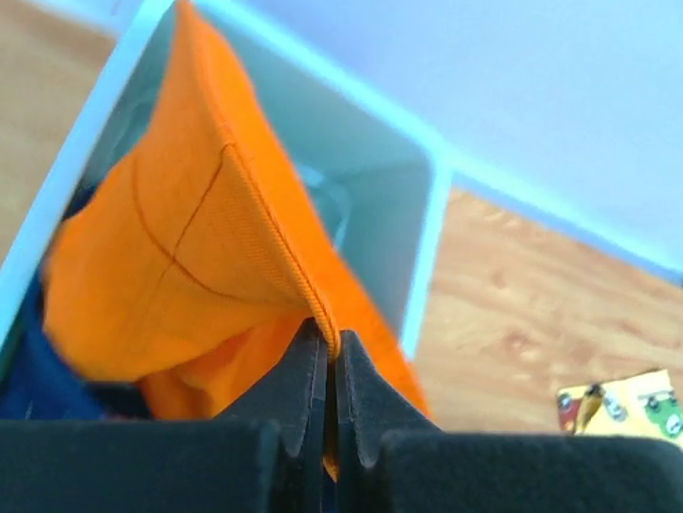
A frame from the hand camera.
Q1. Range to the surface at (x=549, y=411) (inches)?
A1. 23.5 inches, roughly.

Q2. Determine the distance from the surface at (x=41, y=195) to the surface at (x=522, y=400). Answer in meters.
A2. Roughly 0.510 meters in a straight line.

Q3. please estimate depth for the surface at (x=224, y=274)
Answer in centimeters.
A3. Close to 14.0 centimeters.

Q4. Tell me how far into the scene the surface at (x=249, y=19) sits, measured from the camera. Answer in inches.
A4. 12.2 inches or so.

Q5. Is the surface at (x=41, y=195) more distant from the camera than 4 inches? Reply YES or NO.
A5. YES

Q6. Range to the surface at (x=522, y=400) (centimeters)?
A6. Looks like 57.9 centimeters.

